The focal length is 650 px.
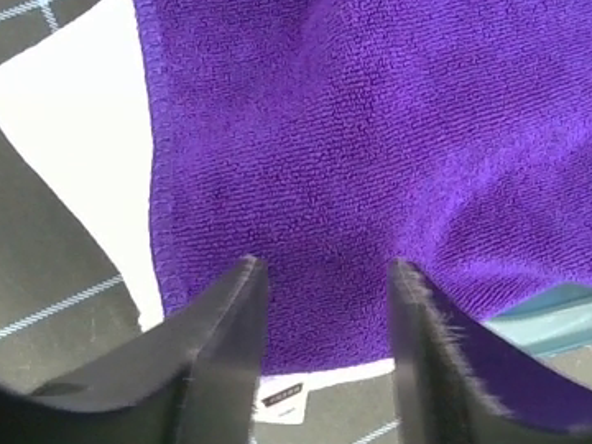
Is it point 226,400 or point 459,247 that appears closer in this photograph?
point 226,400

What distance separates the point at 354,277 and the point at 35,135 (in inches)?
5.67

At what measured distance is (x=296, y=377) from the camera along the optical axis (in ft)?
0.61

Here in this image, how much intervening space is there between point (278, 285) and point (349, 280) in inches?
0.72

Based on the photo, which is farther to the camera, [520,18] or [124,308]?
[124,308]

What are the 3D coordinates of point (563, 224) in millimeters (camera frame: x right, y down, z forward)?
(77, 1, 182)

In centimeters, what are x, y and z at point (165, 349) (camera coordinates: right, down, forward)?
(-1.8, 1.7, 9.0)

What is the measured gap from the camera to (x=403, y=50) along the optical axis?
15.9 centimetres

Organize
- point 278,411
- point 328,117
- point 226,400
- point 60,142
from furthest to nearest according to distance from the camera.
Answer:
point 60,142, point 278,411, point 328,117, point 226,400

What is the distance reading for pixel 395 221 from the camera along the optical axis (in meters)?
0.17

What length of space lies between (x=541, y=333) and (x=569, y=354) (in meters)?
0.10

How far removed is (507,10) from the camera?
0.550 feet

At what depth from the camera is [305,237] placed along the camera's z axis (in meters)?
0.16

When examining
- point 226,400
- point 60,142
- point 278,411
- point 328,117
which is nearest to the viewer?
point 226,400

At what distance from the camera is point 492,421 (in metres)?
0.06

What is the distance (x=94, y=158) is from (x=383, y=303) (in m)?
0.13

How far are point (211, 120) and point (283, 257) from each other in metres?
0.04

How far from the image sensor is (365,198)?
162 millimetres

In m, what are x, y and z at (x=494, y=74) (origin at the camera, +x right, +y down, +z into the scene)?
(0.053, -0.039, 0.167)

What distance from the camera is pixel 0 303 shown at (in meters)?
0.25

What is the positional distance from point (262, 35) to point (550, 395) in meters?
0.12

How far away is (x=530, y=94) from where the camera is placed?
170 mm

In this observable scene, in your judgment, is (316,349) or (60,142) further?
(60,142)
